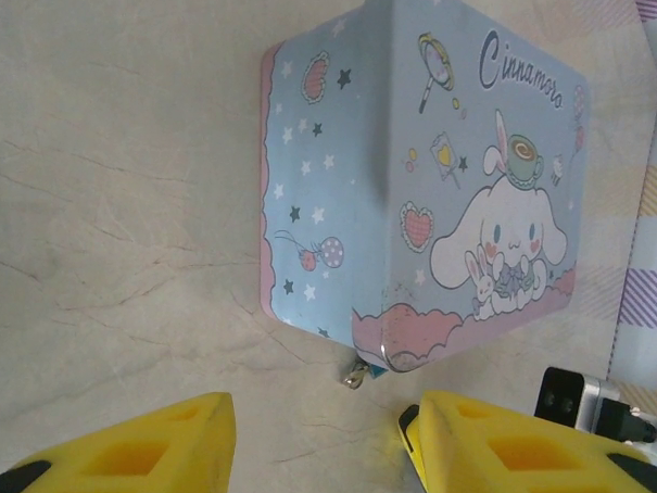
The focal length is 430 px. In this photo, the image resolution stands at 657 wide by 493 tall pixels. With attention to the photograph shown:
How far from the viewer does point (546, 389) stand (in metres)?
0.28

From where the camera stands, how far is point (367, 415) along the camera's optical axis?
0.25 meters

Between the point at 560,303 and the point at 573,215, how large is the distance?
0.05 m

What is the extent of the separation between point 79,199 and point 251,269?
0.239ft

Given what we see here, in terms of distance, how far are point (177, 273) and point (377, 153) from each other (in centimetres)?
9.1

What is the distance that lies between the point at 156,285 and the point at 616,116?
1.887 ft

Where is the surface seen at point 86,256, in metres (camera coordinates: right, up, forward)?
(-0.082, -0.004, 0.142)

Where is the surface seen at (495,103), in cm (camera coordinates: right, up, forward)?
(6.5, 5.6, 16.7)

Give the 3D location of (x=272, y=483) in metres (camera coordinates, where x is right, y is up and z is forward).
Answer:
(-0.028, -0.116, 0.204)

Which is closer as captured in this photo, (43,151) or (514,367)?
(43,151)

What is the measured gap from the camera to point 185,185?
164mm

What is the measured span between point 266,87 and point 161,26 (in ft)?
0.14

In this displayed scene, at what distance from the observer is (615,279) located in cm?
57.6

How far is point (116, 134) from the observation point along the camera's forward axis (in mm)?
146

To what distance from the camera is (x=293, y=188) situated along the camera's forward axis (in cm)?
15.9

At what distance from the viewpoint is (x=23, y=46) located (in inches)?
4.98

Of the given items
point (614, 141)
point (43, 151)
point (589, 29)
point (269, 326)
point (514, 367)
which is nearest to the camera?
point (43, 151)

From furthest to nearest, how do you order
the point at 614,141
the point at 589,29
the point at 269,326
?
the point at 614,141
the point at 589,29
the point at 269,326

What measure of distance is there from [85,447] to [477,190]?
5.76 inches

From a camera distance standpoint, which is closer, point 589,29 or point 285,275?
point 285,275

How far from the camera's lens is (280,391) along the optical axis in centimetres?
20.3

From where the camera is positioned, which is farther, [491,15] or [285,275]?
[491,15]

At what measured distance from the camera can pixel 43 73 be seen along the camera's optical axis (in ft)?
0.43
